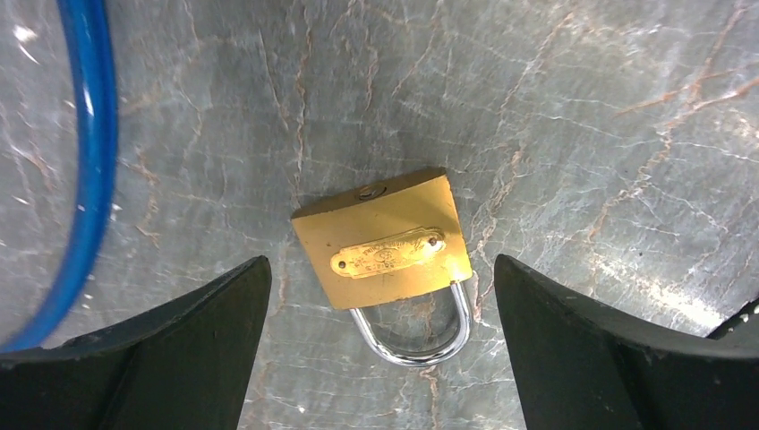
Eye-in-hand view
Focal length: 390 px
| gripper advance needed to reach the brass padlock | 13 mm |
